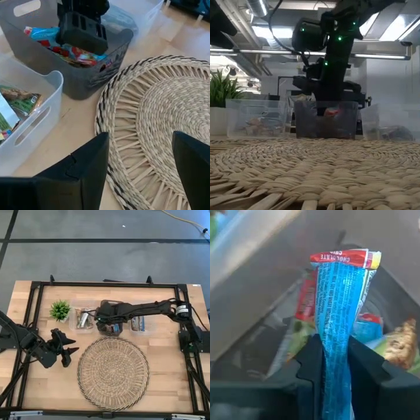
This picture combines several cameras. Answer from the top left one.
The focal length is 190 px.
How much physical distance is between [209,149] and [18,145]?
19.9 centimetres

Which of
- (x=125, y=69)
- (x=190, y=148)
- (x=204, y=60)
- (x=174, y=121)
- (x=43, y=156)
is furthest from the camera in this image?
(x=204, y=60)

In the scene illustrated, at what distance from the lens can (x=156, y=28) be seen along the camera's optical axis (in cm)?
48.5

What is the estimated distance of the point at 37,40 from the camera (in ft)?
0.968

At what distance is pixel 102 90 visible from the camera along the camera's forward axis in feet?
1.105

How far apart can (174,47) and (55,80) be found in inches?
12.54

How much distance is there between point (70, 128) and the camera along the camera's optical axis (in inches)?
11.20

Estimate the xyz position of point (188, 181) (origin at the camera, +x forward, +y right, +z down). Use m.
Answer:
(0.081, 0.037, 0.034)

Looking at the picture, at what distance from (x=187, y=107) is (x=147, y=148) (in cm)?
12.0

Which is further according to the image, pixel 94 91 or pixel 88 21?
pixel 94 91

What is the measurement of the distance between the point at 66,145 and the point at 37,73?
5.72 inches

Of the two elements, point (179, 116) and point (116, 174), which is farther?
point (179, 116)

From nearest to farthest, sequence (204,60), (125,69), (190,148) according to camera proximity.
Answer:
(190,148), (125,69), (204,60)

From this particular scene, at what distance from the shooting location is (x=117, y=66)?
0.342 m

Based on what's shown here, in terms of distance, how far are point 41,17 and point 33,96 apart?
0.629ft

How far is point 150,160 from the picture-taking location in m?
0.266

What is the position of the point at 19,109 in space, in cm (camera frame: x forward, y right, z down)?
(27.7, -12.1, 0.6)

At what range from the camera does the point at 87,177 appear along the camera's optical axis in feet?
0.216

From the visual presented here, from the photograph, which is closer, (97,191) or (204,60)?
(97,191)

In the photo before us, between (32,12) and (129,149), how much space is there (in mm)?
306

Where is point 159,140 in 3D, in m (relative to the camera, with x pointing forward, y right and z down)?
(0.286, 0.083, 0.055)

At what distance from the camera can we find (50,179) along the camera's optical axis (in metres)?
0.042

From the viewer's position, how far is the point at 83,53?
31.9 centimetres
